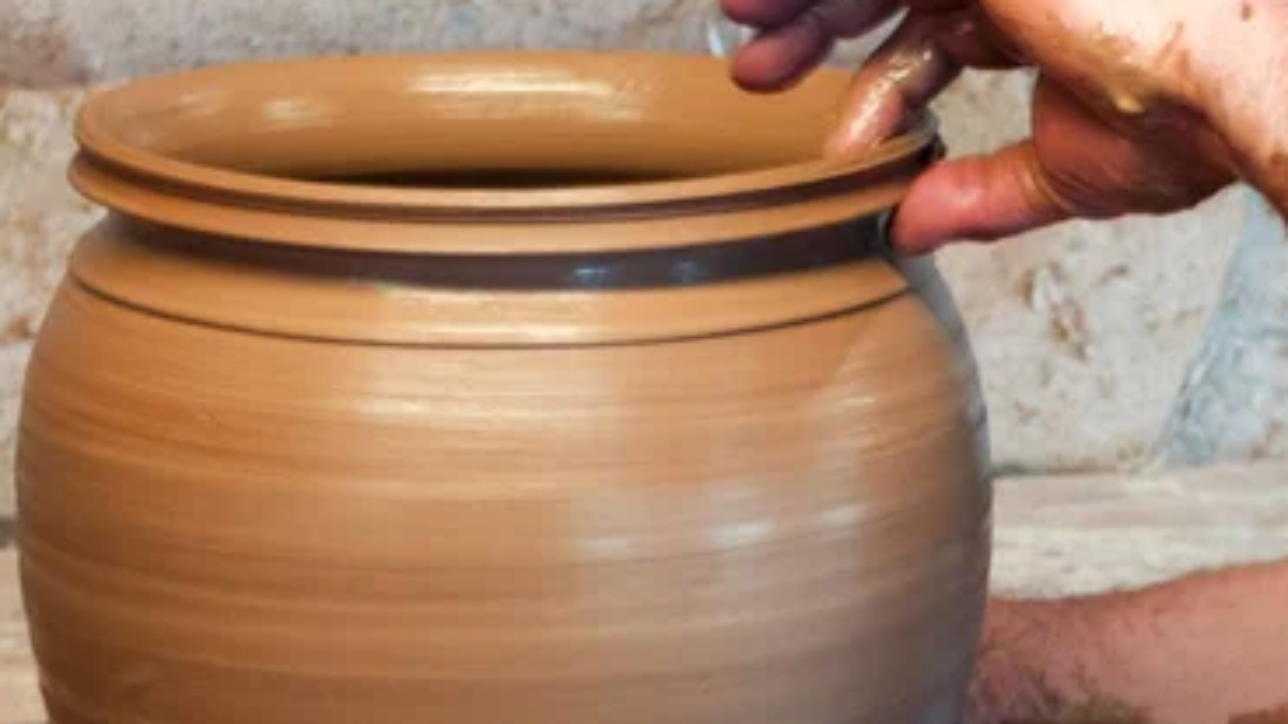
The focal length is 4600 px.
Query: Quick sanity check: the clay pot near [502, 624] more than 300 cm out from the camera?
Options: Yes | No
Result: No
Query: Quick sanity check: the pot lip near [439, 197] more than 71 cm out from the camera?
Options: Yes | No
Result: Yes
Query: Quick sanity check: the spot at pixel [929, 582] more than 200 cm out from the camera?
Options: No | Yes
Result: No
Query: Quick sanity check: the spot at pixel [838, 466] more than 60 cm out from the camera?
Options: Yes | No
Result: Yes
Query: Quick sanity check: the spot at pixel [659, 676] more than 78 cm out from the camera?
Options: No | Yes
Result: Yes
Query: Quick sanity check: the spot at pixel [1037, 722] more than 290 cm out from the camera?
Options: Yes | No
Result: No
